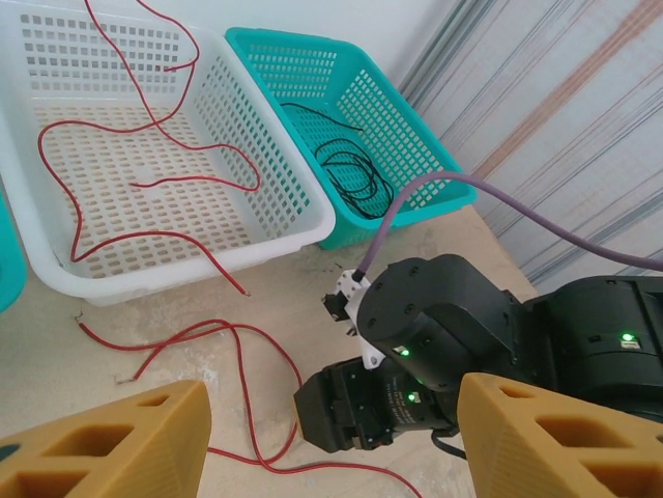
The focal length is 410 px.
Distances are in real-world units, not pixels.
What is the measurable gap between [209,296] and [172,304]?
0.039 meters

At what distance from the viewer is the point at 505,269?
695mm

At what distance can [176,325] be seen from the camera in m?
0.390

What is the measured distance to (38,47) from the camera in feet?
1.421

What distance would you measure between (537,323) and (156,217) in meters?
0.378

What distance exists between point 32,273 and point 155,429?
0.373 m

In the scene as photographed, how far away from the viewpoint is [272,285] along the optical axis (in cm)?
46.6

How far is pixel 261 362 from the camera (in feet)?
1.337

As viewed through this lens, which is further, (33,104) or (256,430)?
(33,104)

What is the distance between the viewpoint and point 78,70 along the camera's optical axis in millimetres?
463

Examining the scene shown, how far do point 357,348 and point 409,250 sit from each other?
0.653 ft

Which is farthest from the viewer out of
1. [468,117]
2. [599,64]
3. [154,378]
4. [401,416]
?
[468,117]

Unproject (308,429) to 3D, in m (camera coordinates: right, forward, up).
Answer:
(-0.016, 0.327, -0.148)

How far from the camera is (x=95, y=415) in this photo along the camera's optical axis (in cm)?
7.3

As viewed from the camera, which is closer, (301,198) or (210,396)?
(210,396)

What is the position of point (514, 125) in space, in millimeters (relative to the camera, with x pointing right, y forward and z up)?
(348, 746, 225)

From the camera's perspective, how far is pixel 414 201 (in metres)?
0.643
